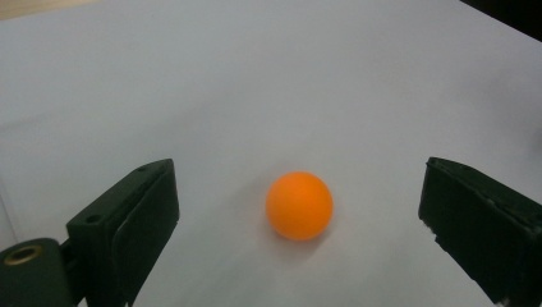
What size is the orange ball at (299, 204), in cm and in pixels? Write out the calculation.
Actual size: about 3.8 cm
Edges: (299, 172), (299, 239)
Apparent size = 239 - 172 = 67 px
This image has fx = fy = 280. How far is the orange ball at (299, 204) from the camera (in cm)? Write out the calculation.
Depth = focal length * actual size / apparent size = 280 * 3.8 / 67 = 15.9 cm
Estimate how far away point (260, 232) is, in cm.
17.5
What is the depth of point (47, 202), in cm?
16.5
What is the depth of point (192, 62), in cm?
25.2
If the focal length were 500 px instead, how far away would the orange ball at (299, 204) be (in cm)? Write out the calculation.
Depth = focal length * actual size / apparent size = 500 * 3.8 / 67 = 28.4 cm
